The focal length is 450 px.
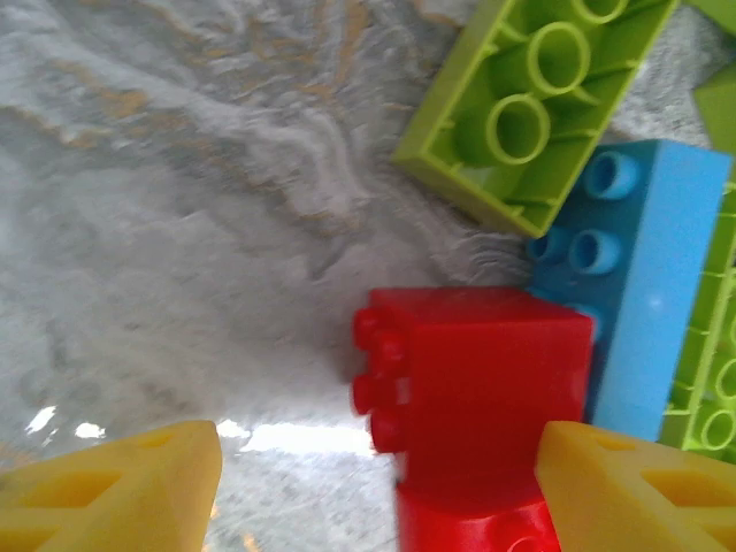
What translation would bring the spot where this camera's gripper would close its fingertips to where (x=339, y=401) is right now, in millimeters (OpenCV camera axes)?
(-10, -4, 19)

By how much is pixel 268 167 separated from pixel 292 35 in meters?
0.028

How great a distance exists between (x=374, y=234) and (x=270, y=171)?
27 mm

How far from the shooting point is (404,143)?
98mm

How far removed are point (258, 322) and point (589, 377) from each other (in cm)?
7.3

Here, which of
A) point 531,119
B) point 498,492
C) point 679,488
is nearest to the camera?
point 679,488

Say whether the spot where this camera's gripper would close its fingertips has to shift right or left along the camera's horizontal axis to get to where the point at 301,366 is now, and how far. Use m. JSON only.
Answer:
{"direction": "left", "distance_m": 0.018}

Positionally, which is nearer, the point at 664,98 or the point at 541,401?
the point at 541,401

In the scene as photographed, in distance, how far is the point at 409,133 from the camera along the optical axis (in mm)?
98

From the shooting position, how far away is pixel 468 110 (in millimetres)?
96

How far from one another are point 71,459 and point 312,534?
0.067 m

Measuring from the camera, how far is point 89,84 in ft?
0.281

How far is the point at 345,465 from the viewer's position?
0.379 ft

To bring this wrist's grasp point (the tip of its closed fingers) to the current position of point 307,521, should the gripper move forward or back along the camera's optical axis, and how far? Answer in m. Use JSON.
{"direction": "forward", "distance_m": 0.023}

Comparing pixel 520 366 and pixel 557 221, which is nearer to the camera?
pixel 520 366

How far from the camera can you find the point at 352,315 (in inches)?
4.27

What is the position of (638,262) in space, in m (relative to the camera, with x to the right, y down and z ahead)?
(0.053, -0.003, 0.089)

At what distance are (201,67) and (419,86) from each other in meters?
0.047

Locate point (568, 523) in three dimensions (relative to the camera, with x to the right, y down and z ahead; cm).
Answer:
(3.5, 4.4, 8.0)

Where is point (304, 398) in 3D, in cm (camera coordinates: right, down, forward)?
(-1.7, 2.9, 10.9)

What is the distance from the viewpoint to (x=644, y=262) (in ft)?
0.294

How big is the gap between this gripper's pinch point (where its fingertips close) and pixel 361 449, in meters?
0.025

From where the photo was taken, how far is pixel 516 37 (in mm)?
87

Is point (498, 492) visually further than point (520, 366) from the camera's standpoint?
Yes

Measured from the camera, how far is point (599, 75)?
0.311 feet

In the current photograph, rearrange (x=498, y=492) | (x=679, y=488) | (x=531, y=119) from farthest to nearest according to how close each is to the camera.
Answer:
(x=498, y=492), (x=531, y=119), (x=679, y=488)

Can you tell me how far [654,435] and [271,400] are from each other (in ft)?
0.285
